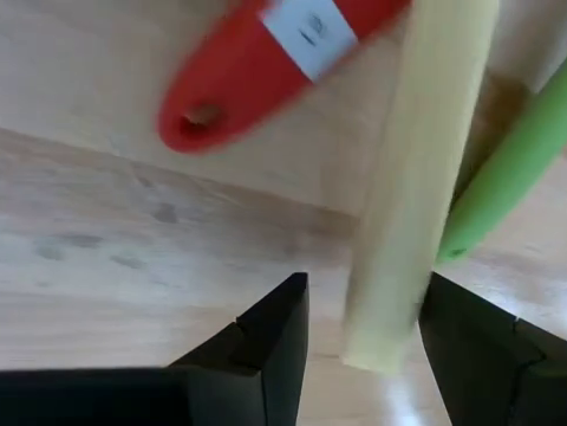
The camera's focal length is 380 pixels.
Is the distance from the camera to point (486, 277) smaller than the distance from the camera to point (310, 220)? True or false?
False.
Taking 6.1 inches as the threshold, is point (212, 221) beyond it from the camera? True or false?
False.
please estimate depth for point (300, 128)
Measure in inches. No need to be exact.
I'd say 3 inches.
